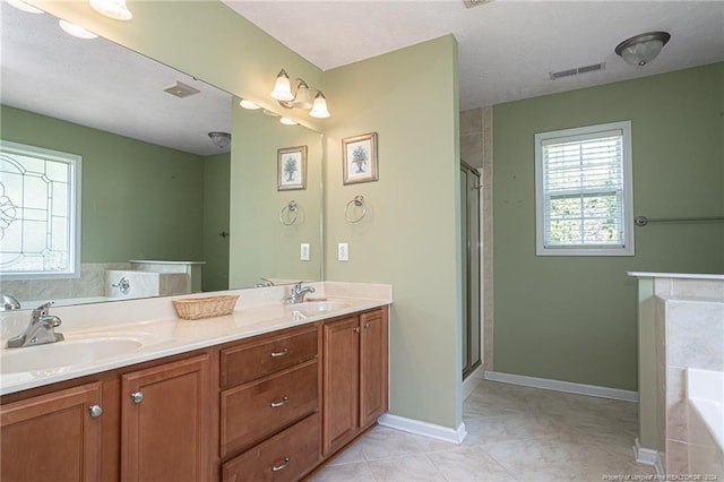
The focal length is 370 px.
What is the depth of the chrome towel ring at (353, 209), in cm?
260.7
